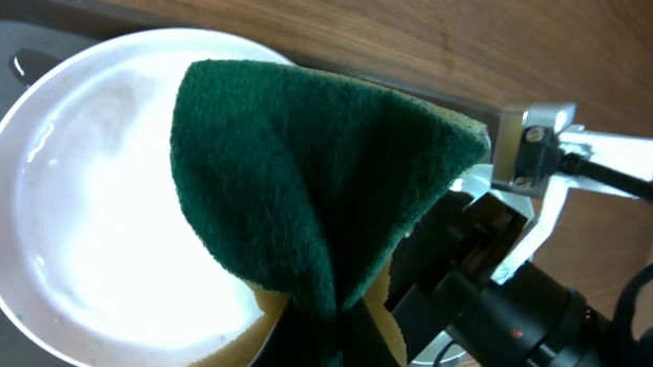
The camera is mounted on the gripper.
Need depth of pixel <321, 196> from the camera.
0.077 m.
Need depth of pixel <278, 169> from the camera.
0.076 m.
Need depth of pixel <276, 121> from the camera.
0.078 m.
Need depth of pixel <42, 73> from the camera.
0.151 m.
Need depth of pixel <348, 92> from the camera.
0.076 m.
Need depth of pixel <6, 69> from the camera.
0.145 m.
